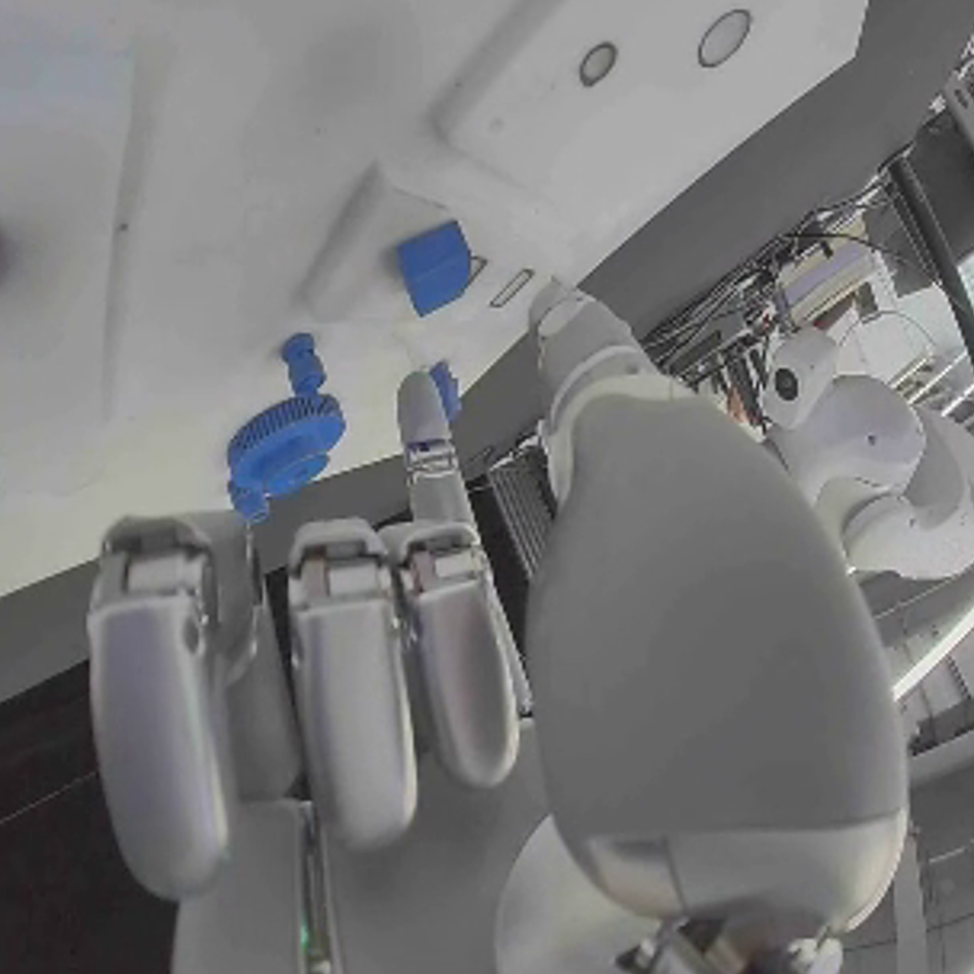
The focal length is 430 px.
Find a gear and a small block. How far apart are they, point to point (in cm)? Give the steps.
Gear: pixel (273, 466), depth ≈ 18.1 cm
Small block: pixel (430, 267), depth ≈ 12.7 cm
Difference across the image ≈ 10.5 cm
Depth difference = 18.1 - 12.7 = 5.4 cm
Distance = √(difference across the image² + depth difference²) = √(10.5² + 5.4²) = 11.8 cm
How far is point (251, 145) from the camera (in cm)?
7.4
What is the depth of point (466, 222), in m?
0.14
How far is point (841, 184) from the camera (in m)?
0.37
